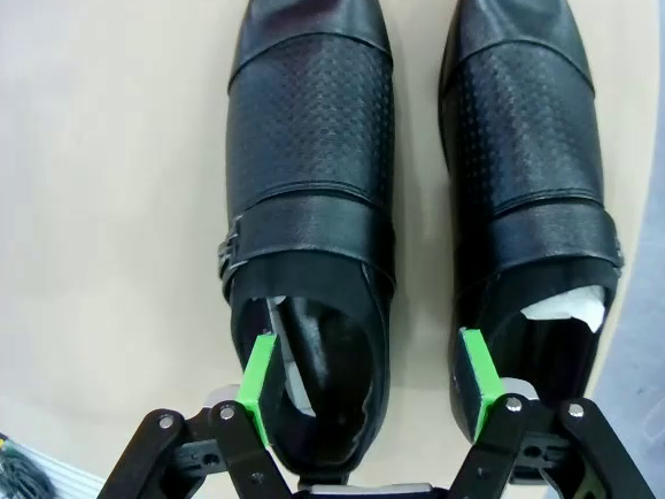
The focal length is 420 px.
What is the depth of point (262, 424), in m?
0.101
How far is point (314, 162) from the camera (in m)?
0.158
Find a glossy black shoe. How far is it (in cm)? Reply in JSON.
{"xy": [307, 252], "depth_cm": 14.6}
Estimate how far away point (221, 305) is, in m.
0.256
